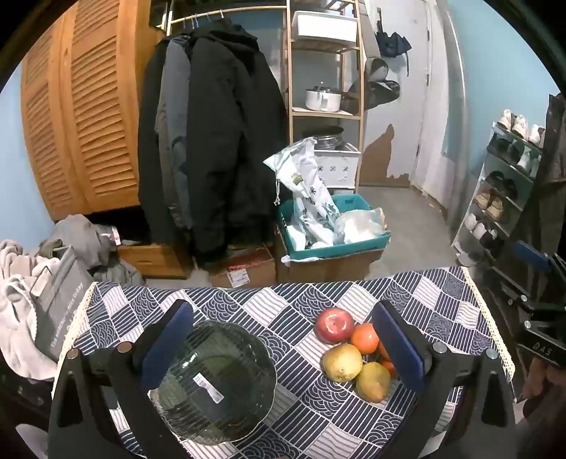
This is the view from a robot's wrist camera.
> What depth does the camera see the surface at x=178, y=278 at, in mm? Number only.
954
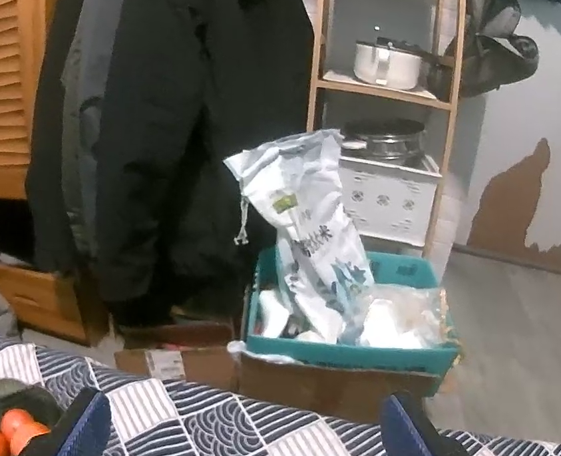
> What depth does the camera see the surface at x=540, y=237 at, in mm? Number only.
1603
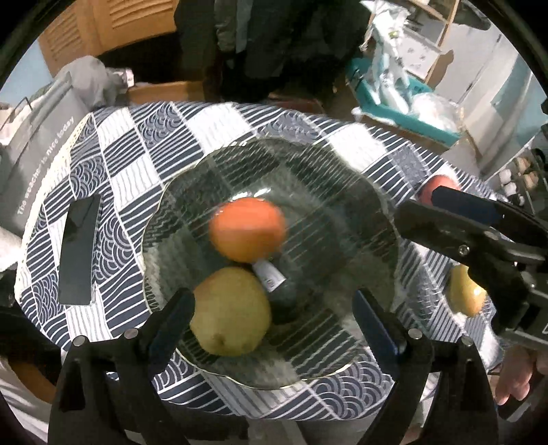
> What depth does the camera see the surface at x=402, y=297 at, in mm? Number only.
195
